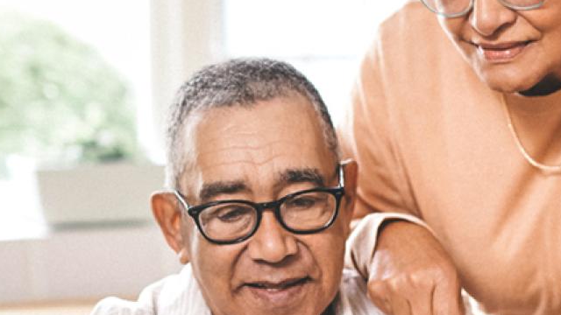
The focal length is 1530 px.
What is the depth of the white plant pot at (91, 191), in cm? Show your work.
Endpoints: (37, 193), (163, 186)
Actual size ≈ 24.8 cm
Apparent size = sqrt((163 - 37)^2 + (193 - 186)^2) = 126 px
Distance from the camera = focal length * actual size / apparent size = 1530 * 24.8 / 126 = 301.1 cm
